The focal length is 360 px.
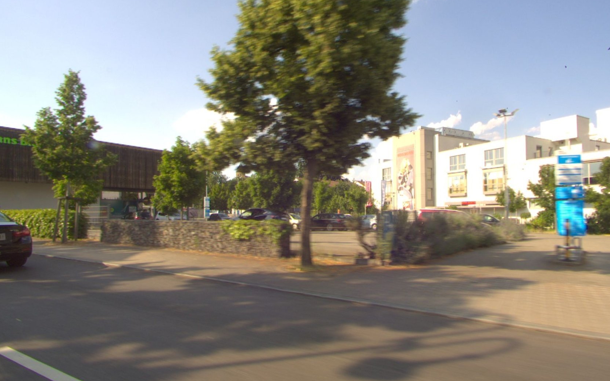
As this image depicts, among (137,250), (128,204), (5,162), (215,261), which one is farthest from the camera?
(128,204)

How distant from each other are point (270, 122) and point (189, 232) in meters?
5.15

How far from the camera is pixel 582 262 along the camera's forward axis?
914 cm

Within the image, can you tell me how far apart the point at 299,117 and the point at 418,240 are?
3.97m

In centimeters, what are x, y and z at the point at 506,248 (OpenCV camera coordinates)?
(848, 236, 1486)

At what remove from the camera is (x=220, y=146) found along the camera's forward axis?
876cm

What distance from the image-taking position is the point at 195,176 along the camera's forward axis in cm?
2262

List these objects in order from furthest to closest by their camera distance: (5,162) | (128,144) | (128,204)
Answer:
(128,204) > (128,144) > (5,162)

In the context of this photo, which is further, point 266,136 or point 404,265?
point 266,136

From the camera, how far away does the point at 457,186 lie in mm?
59669

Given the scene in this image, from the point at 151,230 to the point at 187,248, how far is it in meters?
1.84

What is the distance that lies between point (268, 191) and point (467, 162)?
4171cm

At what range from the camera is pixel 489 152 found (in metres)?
54.1

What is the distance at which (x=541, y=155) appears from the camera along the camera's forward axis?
167ft

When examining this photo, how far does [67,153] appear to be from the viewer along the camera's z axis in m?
13.4

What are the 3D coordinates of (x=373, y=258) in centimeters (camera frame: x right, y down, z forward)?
(163, 154, 844)

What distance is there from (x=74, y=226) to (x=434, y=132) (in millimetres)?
60627

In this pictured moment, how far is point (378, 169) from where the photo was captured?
78396 millimetres

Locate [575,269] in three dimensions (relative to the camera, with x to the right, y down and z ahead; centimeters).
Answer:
(652, 183, 843)

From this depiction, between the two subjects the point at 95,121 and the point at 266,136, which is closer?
the point at 266,136

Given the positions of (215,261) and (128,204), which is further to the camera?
(128,204)

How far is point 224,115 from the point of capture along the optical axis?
8.04 meters

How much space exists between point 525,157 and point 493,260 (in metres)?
46.7
